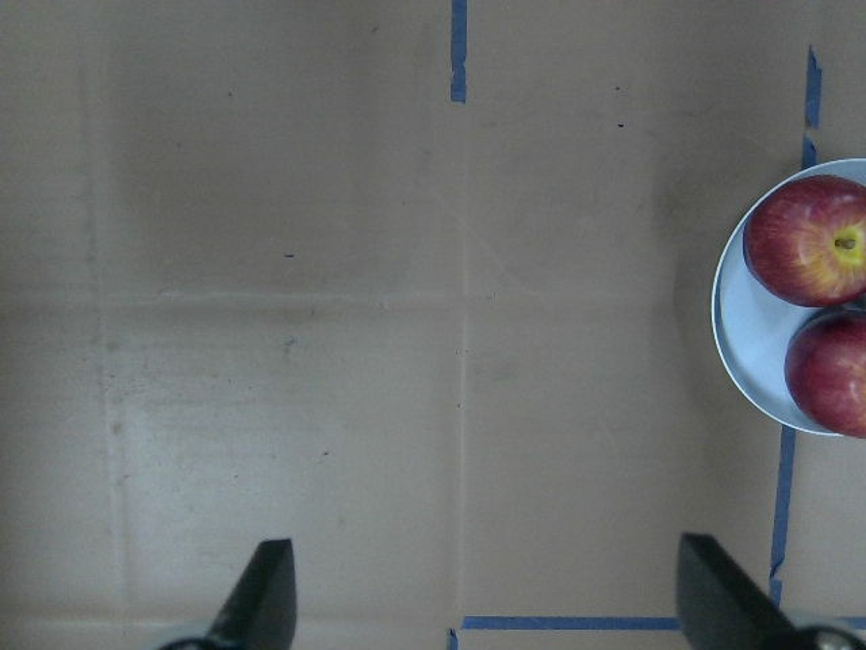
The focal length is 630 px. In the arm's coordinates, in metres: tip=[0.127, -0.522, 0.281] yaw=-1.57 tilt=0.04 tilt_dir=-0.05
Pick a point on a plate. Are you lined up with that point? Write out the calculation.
Plate: at (755, 324)
Where the gripper would land: (456, 386)
Error right in the picture ≈ 0.203 m
Error up in the picture ≈ 0.039 m
Picture right, in the arm's axes = (cos(yaw), sin(yaw)) = (cos(-1.57), sin(-1.57)) = (0.001, -1.000)
Picture up, in the arm's axes = (-sin(yaw), cos(yaw)) = (1.000, 0.001)
Move = error right * picture right + error up * picture up = 0.203 * (0.001, -1.000) + 0.039 * (1.000, 0.001) = (0.039, -0.203) m
Target = tip + move = (0.127, -0.522) + (0.039, -0.203) = (0.166, -0.725) m
Distance to move = sqrt(0.039^2 + (-0.203)^2) = 0.207 m
Lined up (within 0.02 m)? 0.207 >= 0.02, so no
